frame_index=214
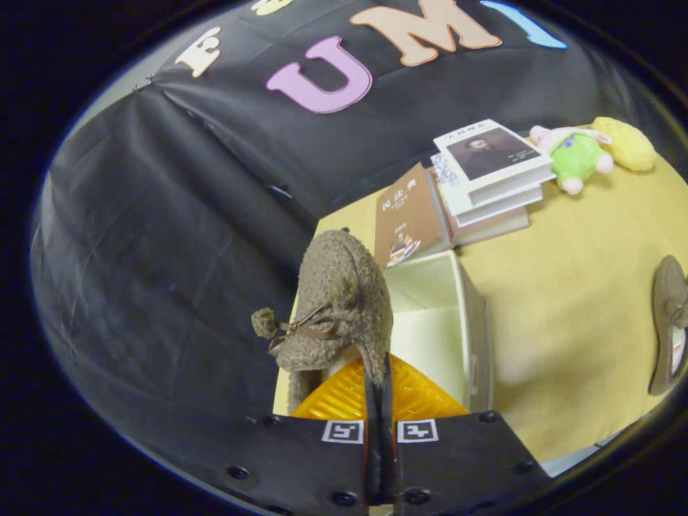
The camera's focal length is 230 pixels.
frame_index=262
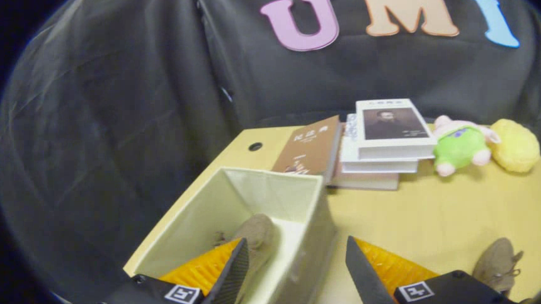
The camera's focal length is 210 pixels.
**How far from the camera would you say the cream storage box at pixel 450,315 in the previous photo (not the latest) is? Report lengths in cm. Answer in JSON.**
{"value_cm": 31.8}

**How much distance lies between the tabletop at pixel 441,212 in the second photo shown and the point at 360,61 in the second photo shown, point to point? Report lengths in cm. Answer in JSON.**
{"value_cm": 66.2}

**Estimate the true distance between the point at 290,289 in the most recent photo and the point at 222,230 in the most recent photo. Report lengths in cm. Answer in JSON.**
{"value_cm": 22.0}

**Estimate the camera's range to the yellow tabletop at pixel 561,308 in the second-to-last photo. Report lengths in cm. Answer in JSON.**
{"value_cm": 22.0}

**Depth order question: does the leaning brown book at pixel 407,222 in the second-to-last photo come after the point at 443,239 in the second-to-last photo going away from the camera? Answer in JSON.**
{"value": true}

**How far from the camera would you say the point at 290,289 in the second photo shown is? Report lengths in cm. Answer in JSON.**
{"value_cm": 17.3}

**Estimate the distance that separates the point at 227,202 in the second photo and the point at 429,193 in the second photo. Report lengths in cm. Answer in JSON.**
{"value_cm": 42.5}

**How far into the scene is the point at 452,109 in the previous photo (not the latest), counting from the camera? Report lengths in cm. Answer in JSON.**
{"value_cm": 53.3}

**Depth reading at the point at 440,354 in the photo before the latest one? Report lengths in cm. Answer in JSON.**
{"value_cm": 29.6}

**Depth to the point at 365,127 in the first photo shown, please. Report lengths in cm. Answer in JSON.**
{"value_cm": 67.3}

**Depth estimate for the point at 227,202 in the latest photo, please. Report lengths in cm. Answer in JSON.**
{"value_cm": 37.5}

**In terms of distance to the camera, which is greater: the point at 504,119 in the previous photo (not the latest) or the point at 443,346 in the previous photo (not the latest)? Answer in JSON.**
{"value": "point at 504,119 in the previous photo (not the latest)"}

